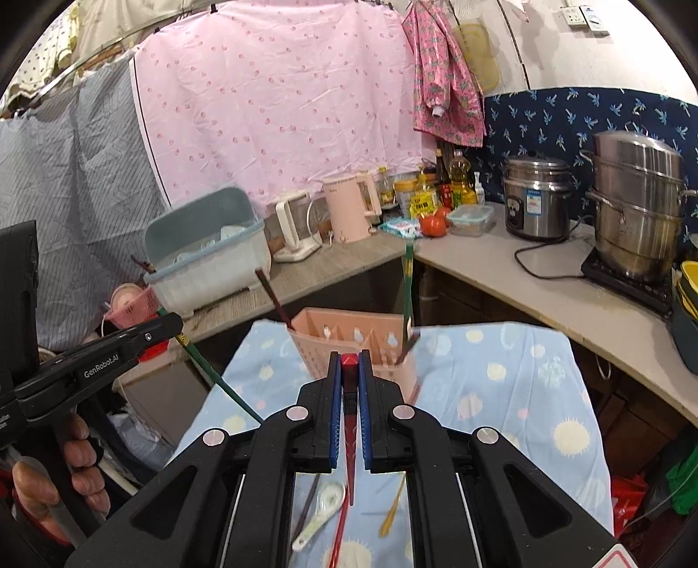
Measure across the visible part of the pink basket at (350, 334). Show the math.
Real size ≈ 19.1 cm
Edges: (288, 331), (413, 360)
Apparent size = √((413 − 288)² + (360 − 331)²) = 128 px
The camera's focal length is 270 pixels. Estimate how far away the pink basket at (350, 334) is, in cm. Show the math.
Depth = focal length × real size / apparent size = 270 × 19.1 / 128 = 40.3 cm
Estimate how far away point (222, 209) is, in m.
0.82
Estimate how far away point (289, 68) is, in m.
0.74
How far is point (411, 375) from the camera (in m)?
0.38
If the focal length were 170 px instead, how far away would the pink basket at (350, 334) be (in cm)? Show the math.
Depth = focal length × real size / apparent size = 170 × 19.1 / 128 = 25.4 cm
